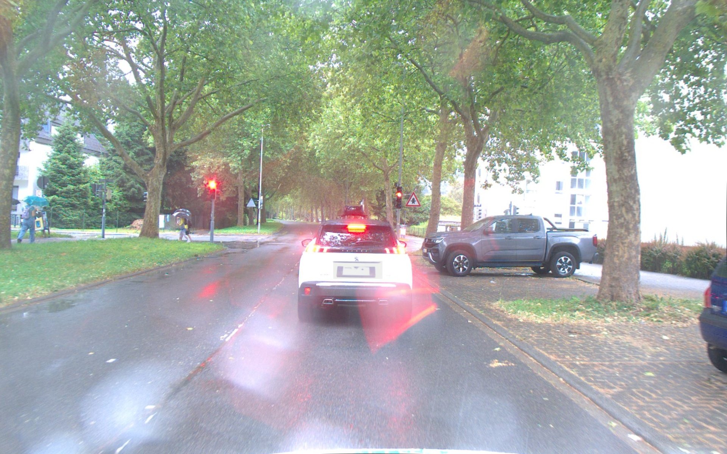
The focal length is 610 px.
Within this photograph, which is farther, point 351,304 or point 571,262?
point 571,262

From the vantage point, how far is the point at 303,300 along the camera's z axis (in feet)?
29.2

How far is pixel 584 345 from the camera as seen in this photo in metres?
7.77

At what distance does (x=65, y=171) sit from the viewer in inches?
2007

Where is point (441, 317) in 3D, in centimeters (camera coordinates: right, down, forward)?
(108, 135, 916)

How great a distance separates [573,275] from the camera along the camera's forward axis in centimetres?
1799

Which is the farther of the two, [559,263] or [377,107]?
[377,107]

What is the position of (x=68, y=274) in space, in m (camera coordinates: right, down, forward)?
(-6.67, 1.07, 13.56)

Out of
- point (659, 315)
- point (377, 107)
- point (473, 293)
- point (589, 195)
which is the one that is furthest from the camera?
point (589, 195)

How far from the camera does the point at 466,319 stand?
9760 mm

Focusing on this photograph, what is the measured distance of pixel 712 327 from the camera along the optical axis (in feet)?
20.7

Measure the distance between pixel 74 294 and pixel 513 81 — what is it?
455 inches

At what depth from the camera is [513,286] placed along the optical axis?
1536 centimetres

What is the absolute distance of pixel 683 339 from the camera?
27.0ft

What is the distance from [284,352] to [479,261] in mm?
12024

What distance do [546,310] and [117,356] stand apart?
6.75 meters

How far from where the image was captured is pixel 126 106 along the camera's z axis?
31882 millimetres

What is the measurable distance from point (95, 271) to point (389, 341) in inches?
360

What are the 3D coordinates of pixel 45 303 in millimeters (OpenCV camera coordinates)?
(-5677, 1345, 10710)

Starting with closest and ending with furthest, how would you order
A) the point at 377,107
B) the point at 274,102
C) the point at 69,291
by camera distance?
the point at 69,291 → the point at 274,102 → the point at 377,107

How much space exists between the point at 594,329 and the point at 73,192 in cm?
5109

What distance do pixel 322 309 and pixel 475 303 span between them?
13.0ft

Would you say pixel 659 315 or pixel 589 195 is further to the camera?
pixel 589 195
